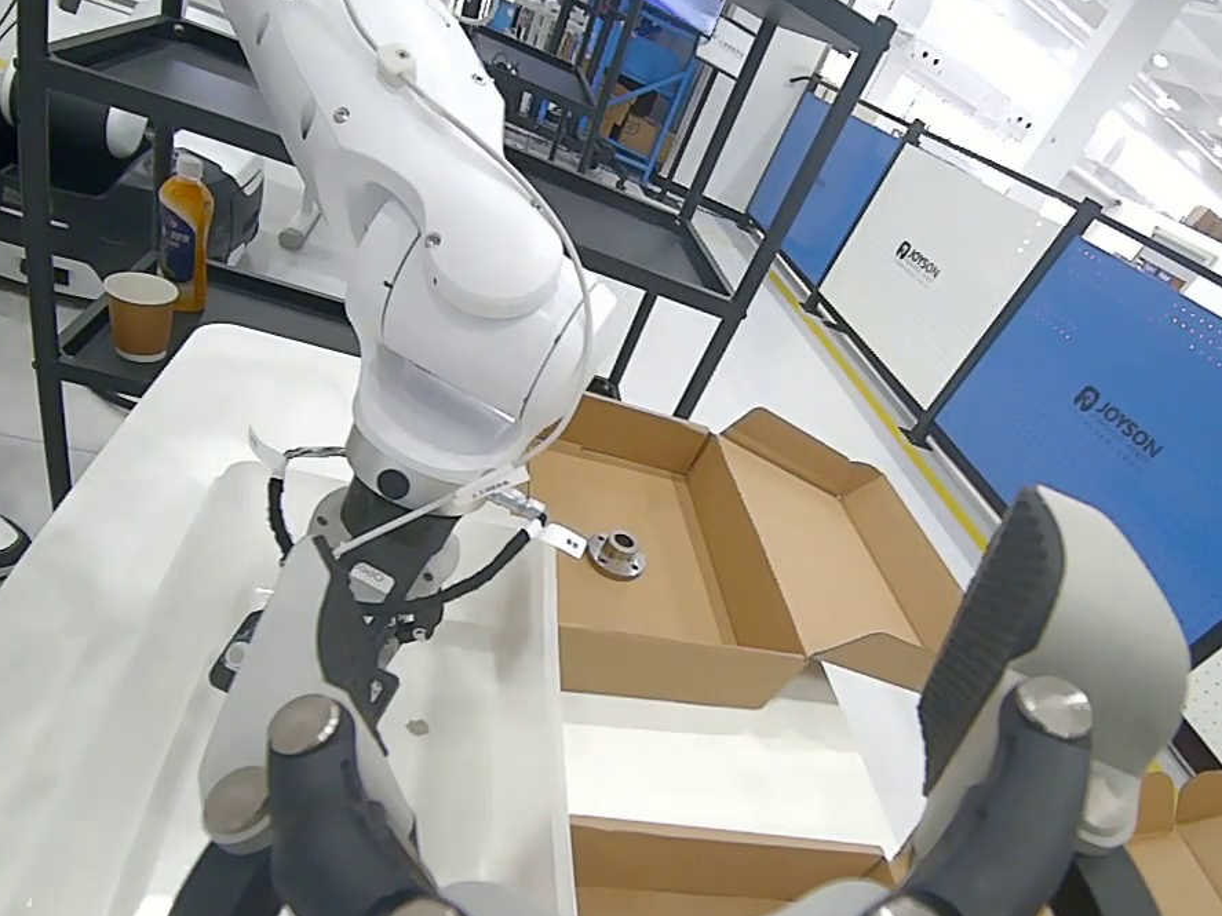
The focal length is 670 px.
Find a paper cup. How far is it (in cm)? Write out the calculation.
Position in the image: (142, 303)
Endpoints: (139, 273), (139, 361)
Span in pixels = 361 - 273 = 88 px
Physical span: about 9.9 cm
Depth = focal length * physical span / span in pixels = 670 * 9.9 / 88 = 75.4 cm
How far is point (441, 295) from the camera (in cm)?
26.7
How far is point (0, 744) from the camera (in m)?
0.274
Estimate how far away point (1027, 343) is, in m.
2.413
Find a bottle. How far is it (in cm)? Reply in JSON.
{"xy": [185, 203], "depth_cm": 73.6}
